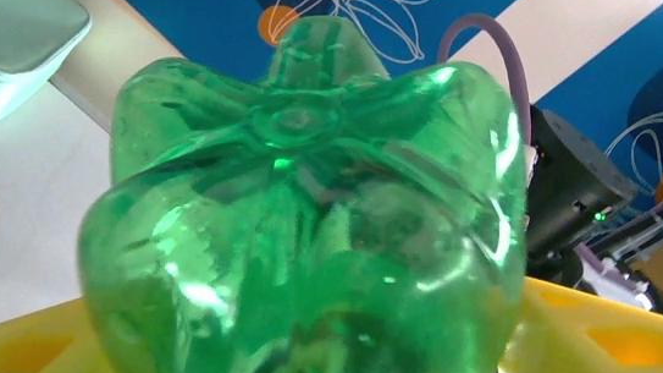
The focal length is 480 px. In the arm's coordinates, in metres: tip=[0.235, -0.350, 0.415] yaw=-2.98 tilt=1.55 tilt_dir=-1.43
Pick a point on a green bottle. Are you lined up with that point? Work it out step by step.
Green bottle: pixel (248, 212)
Spot straight below the gripper: below the picture
Offset right in the picture ≈ -0.032 m
Offset up in the picture ≈ -0.019 m (measured parallel to the ground, though from here the point appears above the landing spot)
Picture right, in the arm's axes = (cos(yaw), sin(yaw)) = (cos(-2.98), sin(-2.98)) = (-0.987, -0.161)
Picture up, in the arm's axes = (-sin(yaw), cos(yaw)) = (0.161, -0.987)
Move = offset right · picture right + offset up · picture up = -0.032 · (-0.987, -0.161) + (-0.019) · (0.161, -0.987) = (0.029, 0.024) m
Target = tip + move = (0.235, -0.350) + (0.029, 0.024) = (0.264, -0.326) m
Length of the move = √(0.029² + 0.024²) = 0.038 m
Lined up (within 0.02 m)? 0.038 ≥ 0.02, so no
